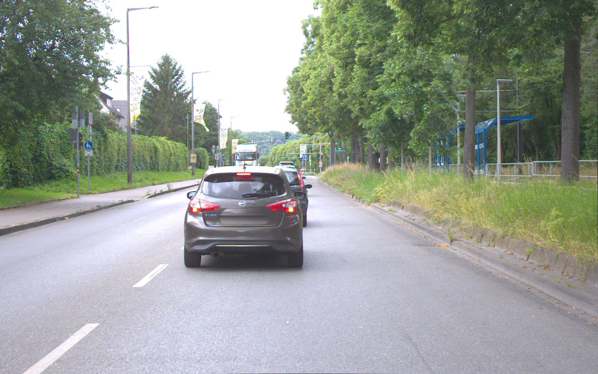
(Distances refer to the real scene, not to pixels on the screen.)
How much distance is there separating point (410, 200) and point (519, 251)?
1724cm

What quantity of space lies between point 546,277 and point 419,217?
15.8 meters

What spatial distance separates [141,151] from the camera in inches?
3143

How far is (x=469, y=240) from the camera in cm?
2077

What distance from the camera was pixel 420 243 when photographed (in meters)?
21.7

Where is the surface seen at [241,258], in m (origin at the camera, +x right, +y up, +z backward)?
(-0.83, -1.11, -15.85)

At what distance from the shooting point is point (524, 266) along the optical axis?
15.4m

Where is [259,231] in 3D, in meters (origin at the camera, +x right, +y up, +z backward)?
(-0.53, -0.67, -14.96)

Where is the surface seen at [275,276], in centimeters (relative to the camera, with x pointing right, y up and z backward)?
(-30, -130, -1496)

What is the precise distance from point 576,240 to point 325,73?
51.2m

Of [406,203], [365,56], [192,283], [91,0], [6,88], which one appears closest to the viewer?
[192,283]

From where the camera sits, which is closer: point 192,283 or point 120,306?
point 120,306

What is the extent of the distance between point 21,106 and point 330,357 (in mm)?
30240

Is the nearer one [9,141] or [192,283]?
[192,283]

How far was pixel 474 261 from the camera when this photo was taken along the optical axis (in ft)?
58.4

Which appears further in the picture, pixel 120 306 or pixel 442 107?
pixel 442 107

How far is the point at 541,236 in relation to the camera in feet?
51.0

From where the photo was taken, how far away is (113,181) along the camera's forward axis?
58512 millimetres

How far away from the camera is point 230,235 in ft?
49.2

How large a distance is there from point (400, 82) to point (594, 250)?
35162mm

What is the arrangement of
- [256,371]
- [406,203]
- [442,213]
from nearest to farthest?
1. [256,371]
2. [442,213]
3. [406,203]

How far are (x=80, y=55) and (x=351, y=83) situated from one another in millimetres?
20902

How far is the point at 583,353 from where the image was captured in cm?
897
